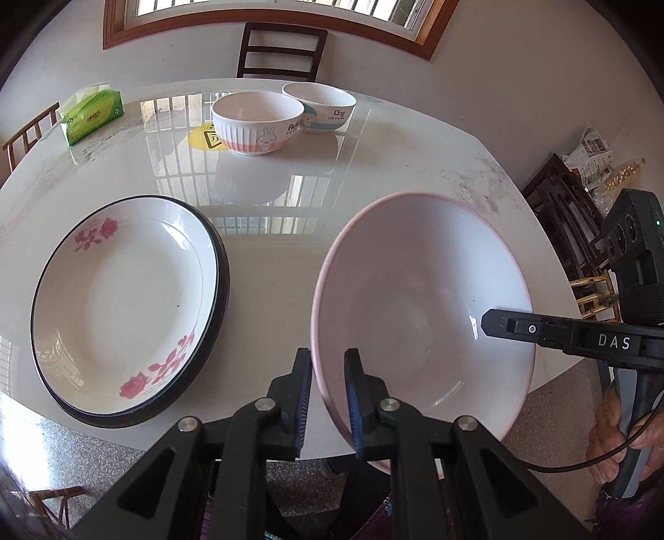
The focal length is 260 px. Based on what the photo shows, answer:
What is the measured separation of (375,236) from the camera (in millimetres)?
140

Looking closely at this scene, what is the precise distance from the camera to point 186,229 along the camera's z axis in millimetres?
169

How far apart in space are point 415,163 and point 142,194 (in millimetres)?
398

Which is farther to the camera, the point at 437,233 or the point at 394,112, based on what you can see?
the point at 394,112

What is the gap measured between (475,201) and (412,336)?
33.9 cm

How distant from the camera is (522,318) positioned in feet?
0.40

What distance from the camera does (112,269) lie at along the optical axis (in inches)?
6.13

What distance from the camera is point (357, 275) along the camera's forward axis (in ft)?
0.47

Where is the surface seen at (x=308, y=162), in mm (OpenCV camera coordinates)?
(-23, -160, 297)

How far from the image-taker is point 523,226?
397 millimetres

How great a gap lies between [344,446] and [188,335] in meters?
0.13

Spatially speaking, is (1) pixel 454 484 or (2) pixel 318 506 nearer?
(1) pixel 454 484

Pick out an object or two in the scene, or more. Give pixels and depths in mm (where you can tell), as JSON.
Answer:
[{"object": "rabbit", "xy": [265, 141], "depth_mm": 245}, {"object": "black-rimmed plate", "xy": [220, 299], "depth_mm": 148}, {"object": "large pink bowl", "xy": [418, 316], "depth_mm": 169}, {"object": "green tissue pack", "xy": [89, 116]}, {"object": "white plate", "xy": [125, 308], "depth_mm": 150}, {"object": "white marble table", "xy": [291, 266], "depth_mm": 217}]

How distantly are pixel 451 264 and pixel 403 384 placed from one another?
88 millimetres

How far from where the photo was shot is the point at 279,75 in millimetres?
816

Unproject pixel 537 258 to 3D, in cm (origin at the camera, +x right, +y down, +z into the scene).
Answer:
(39.7, -5.5, 35.7)

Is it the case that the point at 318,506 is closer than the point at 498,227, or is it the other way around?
the point at 498,227

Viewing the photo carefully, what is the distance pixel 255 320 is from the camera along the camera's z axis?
0.613 ft
